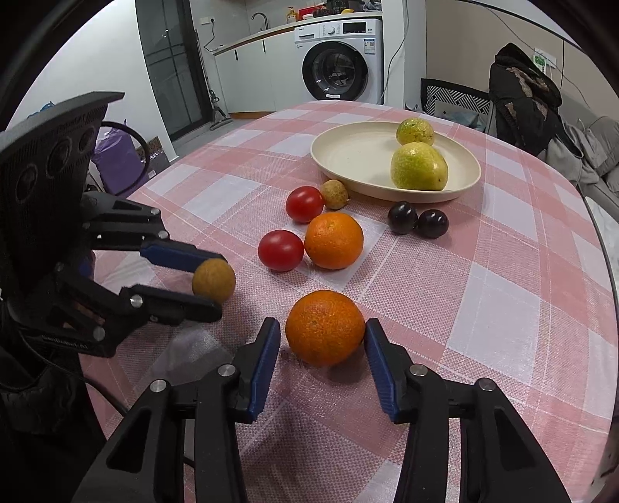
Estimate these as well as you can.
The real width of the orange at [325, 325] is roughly 4.0 centimetres.
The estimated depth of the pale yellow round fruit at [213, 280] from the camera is 12.9 centimetres.
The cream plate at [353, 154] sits 27.9 centimetres from the camera.
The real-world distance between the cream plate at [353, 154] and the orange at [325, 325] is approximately 24.4 centimetres.
